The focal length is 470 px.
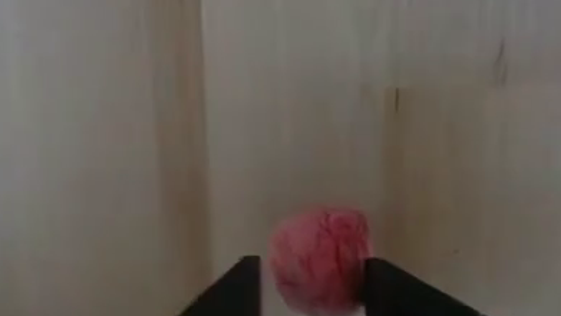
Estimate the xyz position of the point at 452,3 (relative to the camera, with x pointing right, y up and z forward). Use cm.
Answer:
(4.2, 3.8, 11.9)

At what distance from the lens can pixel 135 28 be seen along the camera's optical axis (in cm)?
12.9

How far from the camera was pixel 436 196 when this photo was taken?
12.3cm

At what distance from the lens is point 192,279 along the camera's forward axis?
0.133 meters

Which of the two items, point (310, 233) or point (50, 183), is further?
point (50, 183)

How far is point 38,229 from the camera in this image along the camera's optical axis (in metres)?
0.137

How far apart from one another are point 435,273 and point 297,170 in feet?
0.154

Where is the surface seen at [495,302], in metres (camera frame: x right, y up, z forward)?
(0.058, -0.039, 0.124)

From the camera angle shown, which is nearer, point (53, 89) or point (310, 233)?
point (310, 233)

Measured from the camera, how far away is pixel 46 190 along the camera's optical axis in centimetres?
13.6

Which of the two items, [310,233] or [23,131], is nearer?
[310,233]

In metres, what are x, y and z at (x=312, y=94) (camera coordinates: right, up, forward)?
(0.008, 0.017, 0.125)

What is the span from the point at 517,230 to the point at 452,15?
58mm

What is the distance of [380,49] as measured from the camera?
0.400 ft

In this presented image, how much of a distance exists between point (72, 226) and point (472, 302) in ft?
0.384

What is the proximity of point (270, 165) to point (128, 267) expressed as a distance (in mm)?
53

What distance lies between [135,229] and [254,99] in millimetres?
51

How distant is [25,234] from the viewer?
0.138m

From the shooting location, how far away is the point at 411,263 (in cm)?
12.5

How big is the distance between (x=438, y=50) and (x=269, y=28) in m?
0.043

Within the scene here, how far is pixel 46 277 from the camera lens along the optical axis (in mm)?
139
